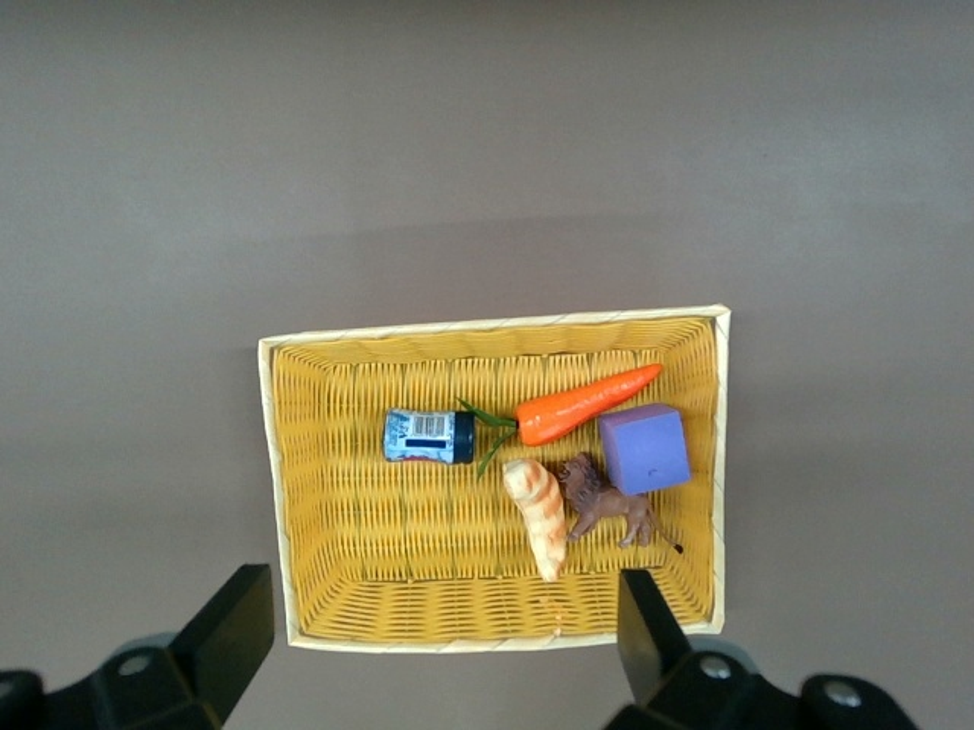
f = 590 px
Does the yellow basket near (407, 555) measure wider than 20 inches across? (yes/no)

no

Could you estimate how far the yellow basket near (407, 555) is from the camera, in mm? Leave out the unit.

558

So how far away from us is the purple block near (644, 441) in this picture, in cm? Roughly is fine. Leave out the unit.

49

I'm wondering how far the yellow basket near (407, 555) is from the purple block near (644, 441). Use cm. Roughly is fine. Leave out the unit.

25

